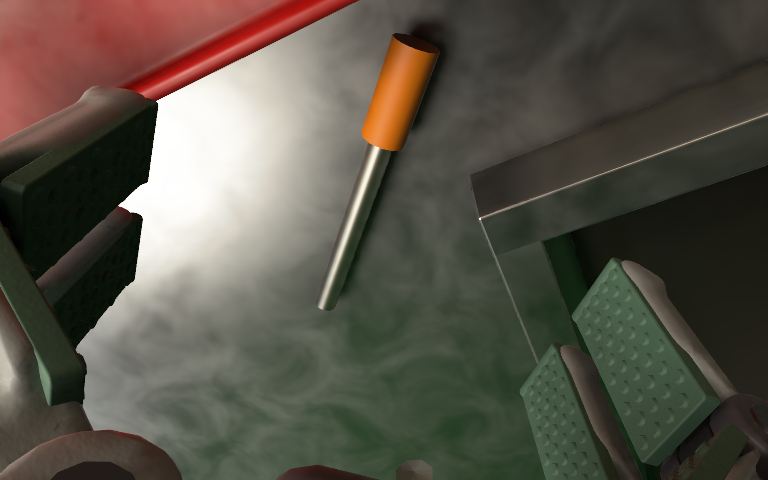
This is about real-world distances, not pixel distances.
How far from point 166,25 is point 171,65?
2.2 cm

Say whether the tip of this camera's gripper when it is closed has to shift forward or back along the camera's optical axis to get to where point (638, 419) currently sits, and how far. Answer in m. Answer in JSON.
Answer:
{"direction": "back", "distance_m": 0.030}

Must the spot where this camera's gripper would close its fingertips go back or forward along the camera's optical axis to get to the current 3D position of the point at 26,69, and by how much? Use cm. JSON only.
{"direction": "forward", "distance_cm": 18.0}

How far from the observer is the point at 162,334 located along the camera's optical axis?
432mm

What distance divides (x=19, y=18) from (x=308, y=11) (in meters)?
0.193

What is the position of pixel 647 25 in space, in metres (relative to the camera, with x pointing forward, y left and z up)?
(0.297, -0.149, 0.121)

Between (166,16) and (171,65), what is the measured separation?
2.6 cm

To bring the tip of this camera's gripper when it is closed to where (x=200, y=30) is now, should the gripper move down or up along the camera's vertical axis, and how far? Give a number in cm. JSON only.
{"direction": "up", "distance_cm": 12.6}

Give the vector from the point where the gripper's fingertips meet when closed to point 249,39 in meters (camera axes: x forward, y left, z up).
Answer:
(0.097, 0.055, 0.096)

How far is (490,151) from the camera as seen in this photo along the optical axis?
339 mm

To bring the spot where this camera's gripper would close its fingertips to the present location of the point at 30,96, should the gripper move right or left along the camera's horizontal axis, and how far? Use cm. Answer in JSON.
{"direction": "left", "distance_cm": 21.3}

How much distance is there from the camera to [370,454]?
1.643 feet

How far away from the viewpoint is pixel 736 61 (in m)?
0.305

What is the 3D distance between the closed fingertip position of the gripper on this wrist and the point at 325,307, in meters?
0.261

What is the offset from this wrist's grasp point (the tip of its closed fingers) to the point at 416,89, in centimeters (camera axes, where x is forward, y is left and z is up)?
(15.8, -2.3, 9.1)

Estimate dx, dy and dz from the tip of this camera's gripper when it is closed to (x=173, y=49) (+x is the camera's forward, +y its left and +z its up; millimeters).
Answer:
(171, 118, 118)

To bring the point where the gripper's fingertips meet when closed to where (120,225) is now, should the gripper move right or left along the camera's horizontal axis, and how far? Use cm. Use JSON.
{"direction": "left", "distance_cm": 5.7}

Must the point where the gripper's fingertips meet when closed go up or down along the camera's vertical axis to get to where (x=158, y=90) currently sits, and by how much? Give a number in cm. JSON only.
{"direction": "up", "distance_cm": 7.7}

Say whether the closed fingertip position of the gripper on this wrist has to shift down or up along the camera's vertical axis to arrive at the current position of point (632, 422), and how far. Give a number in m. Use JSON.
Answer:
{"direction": "down", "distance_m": 0.031}

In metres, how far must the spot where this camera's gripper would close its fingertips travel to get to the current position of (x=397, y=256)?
0.249
